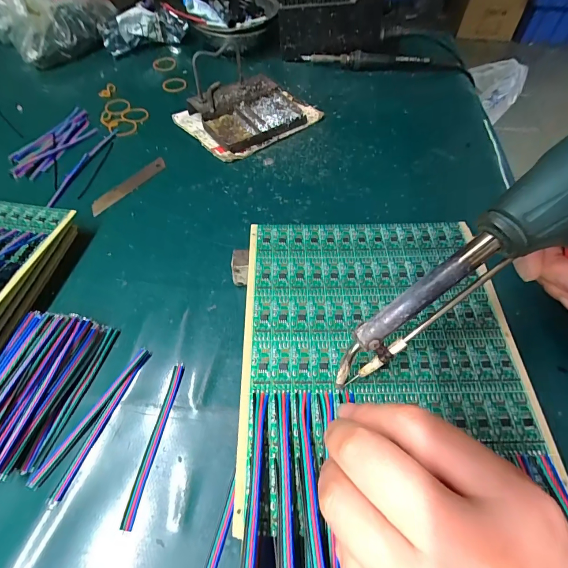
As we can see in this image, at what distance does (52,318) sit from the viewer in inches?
9.29

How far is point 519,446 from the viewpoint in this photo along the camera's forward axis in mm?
175

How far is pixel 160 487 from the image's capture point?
0.20 meters

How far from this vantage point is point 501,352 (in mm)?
203

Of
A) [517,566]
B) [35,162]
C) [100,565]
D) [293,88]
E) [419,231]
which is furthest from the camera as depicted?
[293,88]

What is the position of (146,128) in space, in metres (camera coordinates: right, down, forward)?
(-0.170, -0.192, 0.415)

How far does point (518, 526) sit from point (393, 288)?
14.8cm

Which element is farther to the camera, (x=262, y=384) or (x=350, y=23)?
(x=350, y=23)

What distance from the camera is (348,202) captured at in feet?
1.11

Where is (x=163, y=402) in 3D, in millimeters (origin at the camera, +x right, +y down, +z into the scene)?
(-81, 80, 226)

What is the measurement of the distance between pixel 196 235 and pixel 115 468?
7.57 inches

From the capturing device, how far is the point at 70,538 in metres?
0.18

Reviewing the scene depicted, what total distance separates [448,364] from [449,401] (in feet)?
0.07

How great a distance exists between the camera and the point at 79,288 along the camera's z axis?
0.907 feet

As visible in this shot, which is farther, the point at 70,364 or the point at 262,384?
the point at 70,364

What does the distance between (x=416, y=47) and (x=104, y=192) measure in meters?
0.49

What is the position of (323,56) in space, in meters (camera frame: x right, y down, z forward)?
(0.059, -0.336, 0.497)

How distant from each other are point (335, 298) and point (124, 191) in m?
0.26

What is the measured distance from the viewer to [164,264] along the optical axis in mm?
294

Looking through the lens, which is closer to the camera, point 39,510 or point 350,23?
point 39,510

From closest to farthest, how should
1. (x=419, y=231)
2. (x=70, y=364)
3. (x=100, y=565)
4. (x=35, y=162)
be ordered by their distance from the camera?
1. (x=100, y=565)
2. (x=70, y=364)
3. (x=419, y=231)
4. (x=35, y=162)

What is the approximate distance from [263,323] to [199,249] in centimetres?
12.3

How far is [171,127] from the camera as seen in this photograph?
0.41m
